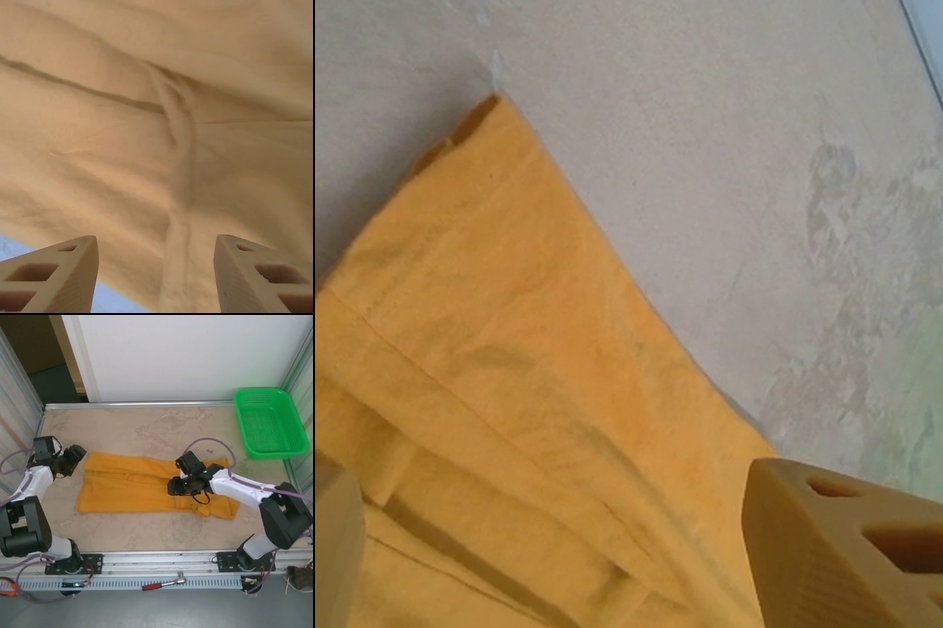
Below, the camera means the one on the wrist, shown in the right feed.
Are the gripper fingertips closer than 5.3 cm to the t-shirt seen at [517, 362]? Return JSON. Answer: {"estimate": false}
